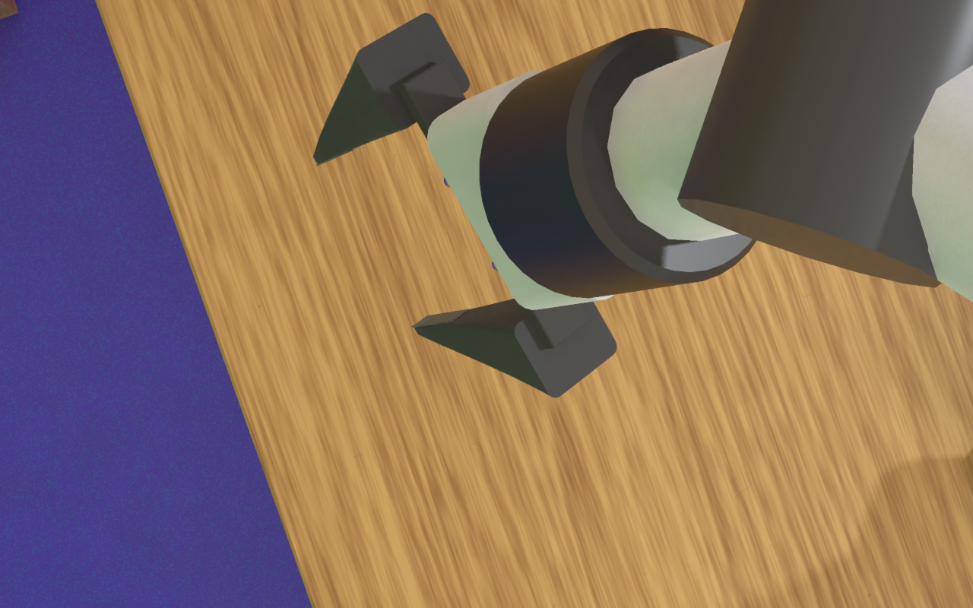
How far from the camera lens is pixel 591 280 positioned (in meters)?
0.42

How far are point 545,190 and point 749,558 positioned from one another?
358 millimetres

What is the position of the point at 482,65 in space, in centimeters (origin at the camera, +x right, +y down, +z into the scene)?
(-0.2, -11.8, 70.4)

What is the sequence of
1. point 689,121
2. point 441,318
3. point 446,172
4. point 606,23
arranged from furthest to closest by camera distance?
1. point 606,23
2. point 441,318
3. point 446,172
4. point 689,121

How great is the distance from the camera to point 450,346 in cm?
58.1

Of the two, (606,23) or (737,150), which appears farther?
(606,23)

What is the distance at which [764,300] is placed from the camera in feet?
2.31

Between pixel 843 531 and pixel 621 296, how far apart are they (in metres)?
0.16

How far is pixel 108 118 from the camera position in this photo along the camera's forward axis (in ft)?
4.65

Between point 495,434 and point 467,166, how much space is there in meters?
0.26

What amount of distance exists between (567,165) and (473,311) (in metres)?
0.18

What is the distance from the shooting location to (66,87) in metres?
1.42

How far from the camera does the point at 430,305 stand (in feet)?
2.31

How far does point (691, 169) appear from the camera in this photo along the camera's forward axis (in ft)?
1.13

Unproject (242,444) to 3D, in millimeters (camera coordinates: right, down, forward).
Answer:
(-244, 140, 1420)

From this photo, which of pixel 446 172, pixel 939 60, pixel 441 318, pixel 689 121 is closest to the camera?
pixel 939 60

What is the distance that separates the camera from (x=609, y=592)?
70.6cm

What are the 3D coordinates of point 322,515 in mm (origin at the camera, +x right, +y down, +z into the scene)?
(-81, 105, 705)

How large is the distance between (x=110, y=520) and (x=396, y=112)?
103.0 cm

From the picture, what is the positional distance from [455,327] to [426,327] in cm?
3.0

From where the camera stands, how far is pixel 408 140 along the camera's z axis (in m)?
0.70

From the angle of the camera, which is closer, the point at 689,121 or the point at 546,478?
the point at 689,121
